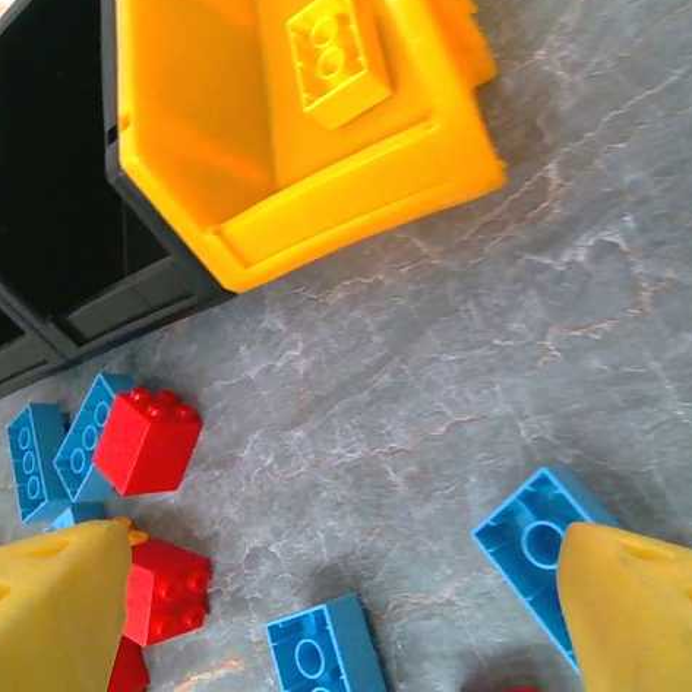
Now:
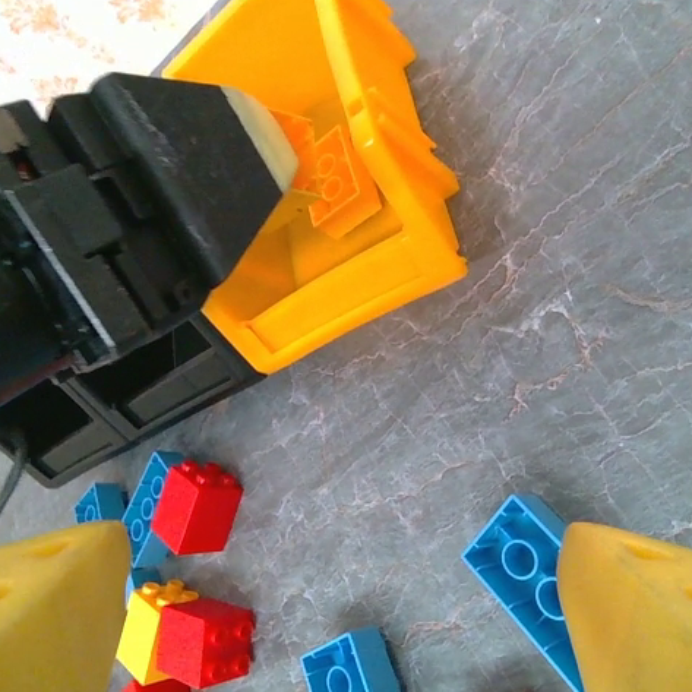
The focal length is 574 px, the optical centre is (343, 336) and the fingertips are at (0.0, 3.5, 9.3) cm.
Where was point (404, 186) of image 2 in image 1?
[441, 57]
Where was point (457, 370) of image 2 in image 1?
[473, 305]
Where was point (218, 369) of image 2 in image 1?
[178, 282]
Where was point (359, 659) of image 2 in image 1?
[335, 635]
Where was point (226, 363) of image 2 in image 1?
[187, 276]
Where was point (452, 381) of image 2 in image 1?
[467, 317]
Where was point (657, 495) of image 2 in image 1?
out of view
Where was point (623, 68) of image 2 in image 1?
out of view
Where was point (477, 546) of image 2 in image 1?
[492, 523]
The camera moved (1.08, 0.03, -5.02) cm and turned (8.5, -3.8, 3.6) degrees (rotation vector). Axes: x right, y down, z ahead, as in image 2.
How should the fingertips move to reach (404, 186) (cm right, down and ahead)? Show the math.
In image 1: (441, 57)
Lens distortion: small
Without the rotation = (441, 57) rotated by (-8.5, 3.8, -3.6) degrees = (459, 147)
Shift in x = 459 − 404 = 55 px
Pixels from centre = 459 − 343 = 116 px
Depth = (focal length × move right − pixels from centre × move ahead) ÷ shift = (574 × 1.08 − 116 × (-5.02)) ÷ 55 = (619.92 − (-582.32)) ÷ 55 = 1202.24 ÷ 55 = 21.9 cm
Right of the camera = (x − centre x) × depth ÷ focal length = (404 − 343) × 21.9 ÷ 574 = 2.3 cm
Down from the camera = (y − centre y) × depth ÷ focal length = (186 − 336) × 21.9 ÷ 574 = -5.7 cm
From the fingertips = (right, down, depth) − fingertips = (2.3, -5.7, 21.9) − (0.0, 3.5, 9.3) = (2.3, -9.2, 12.6) cm
If I closed now, would that point be between the fingertips? no
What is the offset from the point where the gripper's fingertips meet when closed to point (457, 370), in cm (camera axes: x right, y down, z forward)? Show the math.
In image 1: (473, 305)
Lens distortion: small
Without the rotation = (473, 305) rotated by (-8.5, 3.8, -3.6) degrees = (514, 381)
Shift in x = 514 − 457 = 57 px
Pixels from centre = 514 − 343 = 171 px
Depth = (focal length × move right − pixels from centre × move ahead) ÷ shift = (574 × 1.08 − 171 × (-5.02)) ÷ 57 = (619.92 − (-858.42)) ÷ 57 = 1478.34 ÷ 57 = 25.9 cm
Right of the camera = (x − centre x) × depth ÷ focal length = (457 − 343) × 25.9 ÷ 574 = 5.1 cm
Down from the camera = (y − centre y) × depth ÷ focal length = (370 − 336) × 25.9 ÷ 574 = 1.5 cm
From the fingertips = (right, down, depth) − fingertips = (5.1, 1.5, 25.9) − (0.0, 3.5, 9.3) = (5.1, -2.0, 16.6) cm
If I closed now, would that point be between the fingertips? no
